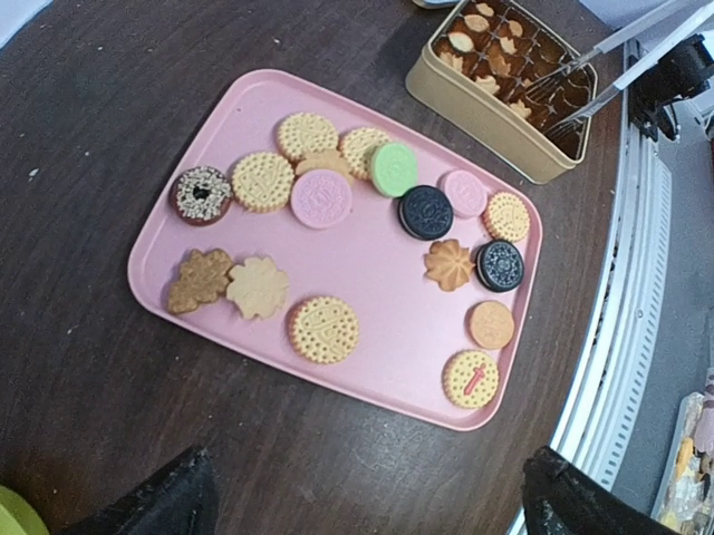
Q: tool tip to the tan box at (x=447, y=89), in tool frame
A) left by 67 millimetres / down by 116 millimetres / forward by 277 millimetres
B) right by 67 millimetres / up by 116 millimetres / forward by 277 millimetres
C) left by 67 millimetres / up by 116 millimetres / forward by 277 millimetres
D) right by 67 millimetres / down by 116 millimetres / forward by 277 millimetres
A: B) right by 67 millimetres / up by 116 millimetres / forward by 277 millimetres
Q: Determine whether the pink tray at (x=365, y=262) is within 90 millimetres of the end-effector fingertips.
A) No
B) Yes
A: A) No
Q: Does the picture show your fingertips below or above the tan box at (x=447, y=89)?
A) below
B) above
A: A) below
